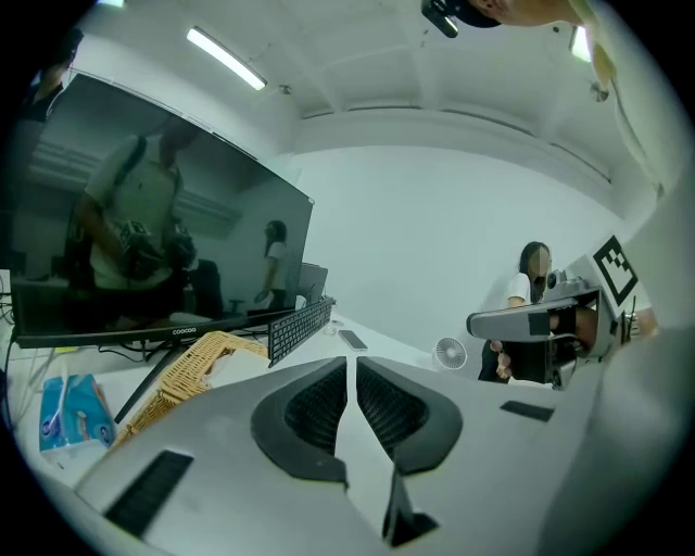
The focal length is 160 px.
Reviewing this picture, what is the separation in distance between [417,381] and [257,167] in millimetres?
427

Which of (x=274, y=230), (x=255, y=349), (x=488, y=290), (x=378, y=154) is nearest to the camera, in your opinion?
(x=255, y=349)

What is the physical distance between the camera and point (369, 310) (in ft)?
4.943

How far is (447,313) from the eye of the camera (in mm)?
1237

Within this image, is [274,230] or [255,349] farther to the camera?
[274,230]

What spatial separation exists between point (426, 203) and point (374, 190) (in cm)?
55.6

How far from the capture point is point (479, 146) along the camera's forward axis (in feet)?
3.865

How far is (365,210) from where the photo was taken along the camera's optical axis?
1.619 m

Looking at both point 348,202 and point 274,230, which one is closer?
point 274,230

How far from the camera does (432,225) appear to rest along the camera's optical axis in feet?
4.383

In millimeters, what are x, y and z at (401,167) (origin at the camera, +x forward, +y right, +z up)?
(1506, 540, 1156)

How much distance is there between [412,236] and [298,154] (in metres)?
2.255

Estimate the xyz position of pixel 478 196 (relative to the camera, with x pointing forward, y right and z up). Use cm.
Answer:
(117.7, 116.3, 73.8)

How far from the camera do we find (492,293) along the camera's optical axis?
109.9cm

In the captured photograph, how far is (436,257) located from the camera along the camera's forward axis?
4.293 feet

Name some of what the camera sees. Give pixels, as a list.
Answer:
- straw-coloured box [193, 365]

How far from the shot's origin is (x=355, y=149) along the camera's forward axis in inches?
70.11

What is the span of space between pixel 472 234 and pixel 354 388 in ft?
4.826
